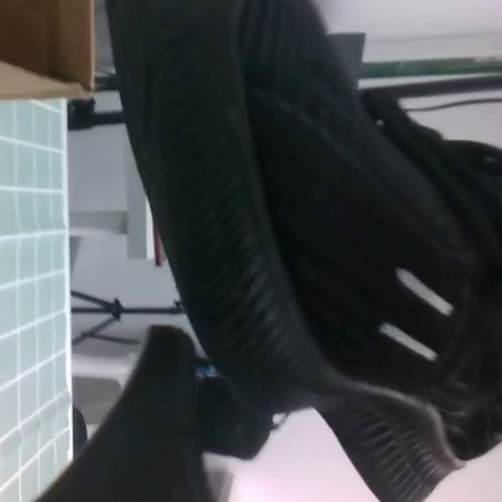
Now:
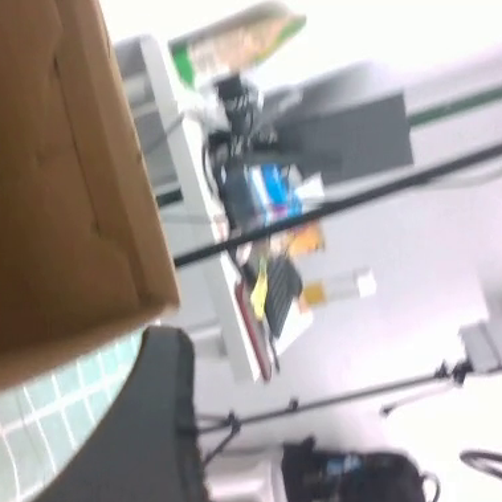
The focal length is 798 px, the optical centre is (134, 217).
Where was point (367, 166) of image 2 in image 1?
hidden
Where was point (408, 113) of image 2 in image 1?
[369, 60]
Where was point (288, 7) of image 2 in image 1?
out of view
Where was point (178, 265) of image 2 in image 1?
[103, 118]
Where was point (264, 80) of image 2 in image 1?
out of view
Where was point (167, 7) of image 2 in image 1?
out of view
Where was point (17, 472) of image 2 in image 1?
out of view
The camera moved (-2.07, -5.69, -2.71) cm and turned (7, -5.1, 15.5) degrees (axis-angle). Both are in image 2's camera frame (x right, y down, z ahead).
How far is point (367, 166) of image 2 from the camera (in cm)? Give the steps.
Same point in image 1: hidden, so can't triangulate
Estimated depth ≈ 170.1 cm
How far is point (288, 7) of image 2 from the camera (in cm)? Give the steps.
Same point in image 1: out of view, so can't triangulate
Estimated depth ≈ 125.1 cm
